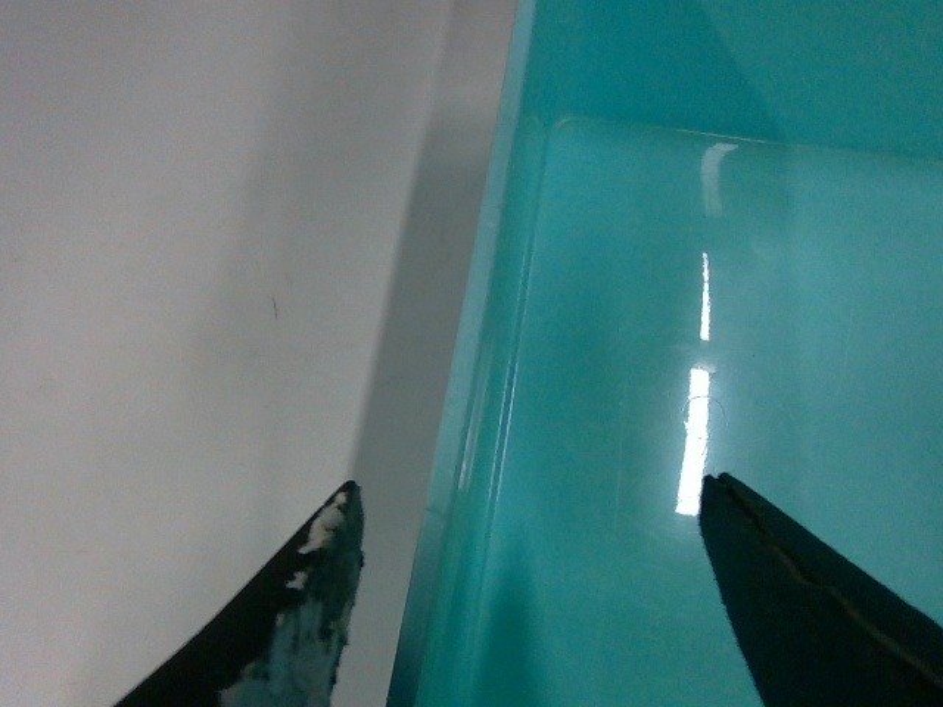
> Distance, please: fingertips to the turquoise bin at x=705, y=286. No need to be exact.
14 centimetres.
